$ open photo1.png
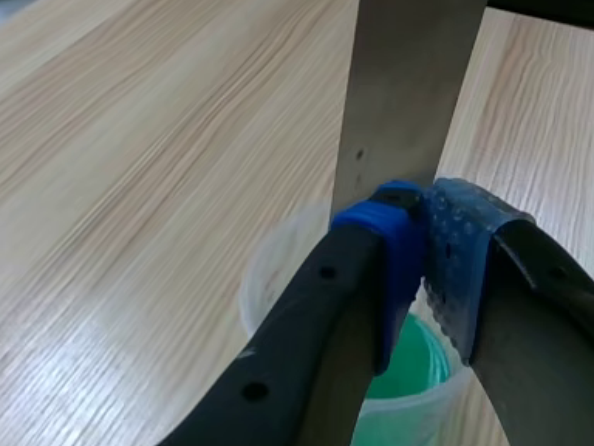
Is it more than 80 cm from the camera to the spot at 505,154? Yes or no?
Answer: no
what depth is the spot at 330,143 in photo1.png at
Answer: 41.4 cm
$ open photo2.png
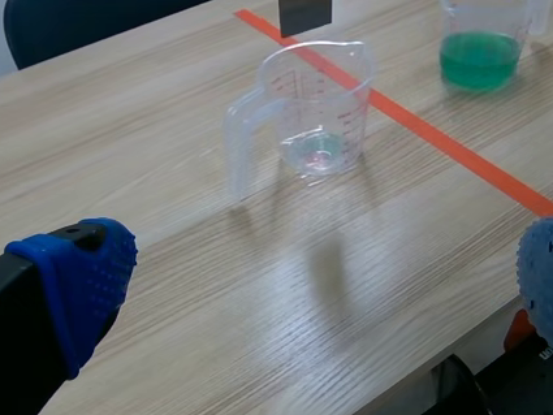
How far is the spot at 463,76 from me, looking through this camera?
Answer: 49.8 cm
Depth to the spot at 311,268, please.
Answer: 37.2 cm
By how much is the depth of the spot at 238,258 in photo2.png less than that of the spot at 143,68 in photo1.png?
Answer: 9.1 cm
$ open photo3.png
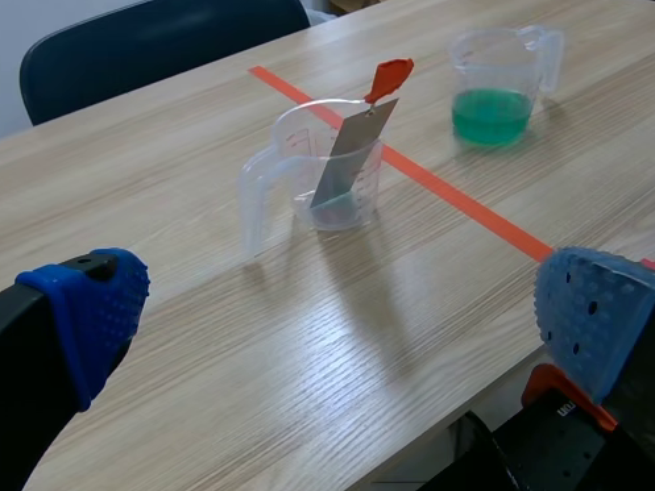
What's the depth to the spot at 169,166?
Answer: 54.6 cm
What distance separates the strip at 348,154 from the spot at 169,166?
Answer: 24.3 cm
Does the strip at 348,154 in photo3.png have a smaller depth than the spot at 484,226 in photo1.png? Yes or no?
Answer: no
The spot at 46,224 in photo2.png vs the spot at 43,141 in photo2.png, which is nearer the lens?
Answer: the spot at 46,224 in photo2.png
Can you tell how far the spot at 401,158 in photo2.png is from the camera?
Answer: 44.6 cm
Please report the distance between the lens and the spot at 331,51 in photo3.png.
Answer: 72.8 cm
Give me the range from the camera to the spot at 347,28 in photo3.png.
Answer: 78.8 cm
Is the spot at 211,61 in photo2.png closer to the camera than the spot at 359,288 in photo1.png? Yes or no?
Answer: no
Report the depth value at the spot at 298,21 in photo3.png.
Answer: 81.1 cm
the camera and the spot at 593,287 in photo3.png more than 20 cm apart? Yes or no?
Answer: no
